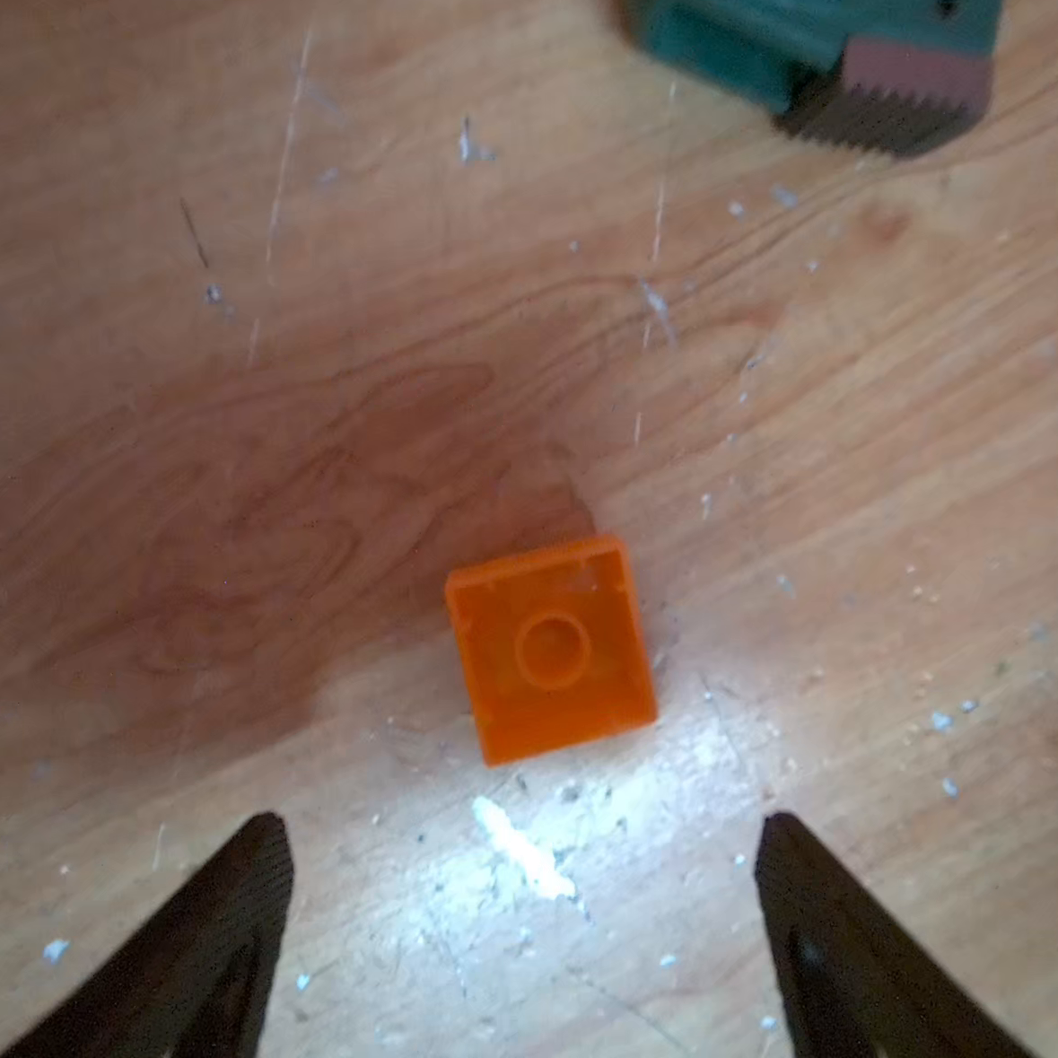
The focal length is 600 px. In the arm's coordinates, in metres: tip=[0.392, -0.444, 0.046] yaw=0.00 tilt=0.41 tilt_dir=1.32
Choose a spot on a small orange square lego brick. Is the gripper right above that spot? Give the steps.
Small orange square lego brick: at (552, 649)
Spot straight below the gripper: (508, 766)
Gap right in the picture ≈ 0.006 m
Gap up in the picture ≈ 0.026 m
Picture right, in the arm's axes = (cos(yaw), sin(yaw)) = (cos(0.00), sin(0.00)) = (1.000, 0.000)
Picture up, in the arm's axes = (-sin(yaw), cos(yaw)) = (0.000, 1.000)
Move = gap right × picture right + gap up × picture up = 0.006 × (1.000, 0.000) + 0.026 × (0.000, 1.000) = (0.006, 0.026) m
Goal = tip + move = (0.392, -0.444) + (0.006, 0.026) = (0.398, -0.418) m
Length of the move = √(0.006² + 0.026²) = 0.027 m
Lined up (within 0.02 m)? 0.027 ≥ 0.02, so no
